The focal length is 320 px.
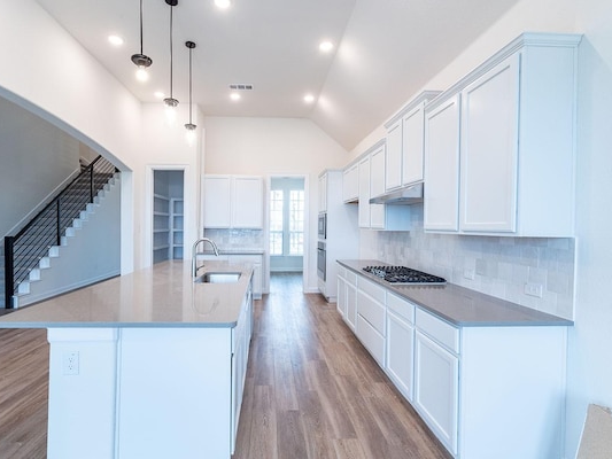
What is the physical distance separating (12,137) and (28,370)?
504 cm

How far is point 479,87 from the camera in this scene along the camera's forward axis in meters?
2.09

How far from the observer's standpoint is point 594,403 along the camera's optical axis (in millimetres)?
1753

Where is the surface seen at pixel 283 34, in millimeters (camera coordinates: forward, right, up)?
(3812, -286, 2304)

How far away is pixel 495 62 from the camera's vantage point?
6.42 ft

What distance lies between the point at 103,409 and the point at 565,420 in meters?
2.50

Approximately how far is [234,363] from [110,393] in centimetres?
66

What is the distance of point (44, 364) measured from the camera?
297 cm

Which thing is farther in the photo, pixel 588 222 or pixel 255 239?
pixel 255 239

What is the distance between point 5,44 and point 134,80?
2294mm

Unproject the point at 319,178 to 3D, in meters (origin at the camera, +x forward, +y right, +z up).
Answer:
(6.55, 0.25, 1.03)

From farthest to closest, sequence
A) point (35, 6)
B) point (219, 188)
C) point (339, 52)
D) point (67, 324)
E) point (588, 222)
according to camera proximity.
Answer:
point (219, 188)
point (339, 52)
point (35, 6)
point (588, 222)
point (67, 324)

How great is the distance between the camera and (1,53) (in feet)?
8.72

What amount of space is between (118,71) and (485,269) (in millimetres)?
5313

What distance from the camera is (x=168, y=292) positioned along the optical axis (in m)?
2.25

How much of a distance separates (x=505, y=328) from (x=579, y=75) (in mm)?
1425

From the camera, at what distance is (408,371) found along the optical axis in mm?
2490

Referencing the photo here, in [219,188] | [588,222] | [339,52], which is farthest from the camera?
[219,188]

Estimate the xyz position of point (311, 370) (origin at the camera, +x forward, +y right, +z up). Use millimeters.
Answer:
(3178, 44, -1378)

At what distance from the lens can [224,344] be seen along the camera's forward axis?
1.69 metres

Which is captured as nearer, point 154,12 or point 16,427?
point 16,427

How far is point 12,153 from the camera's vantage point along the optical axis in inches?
222

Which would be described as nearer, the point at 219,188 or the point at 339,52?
the point at 339,52
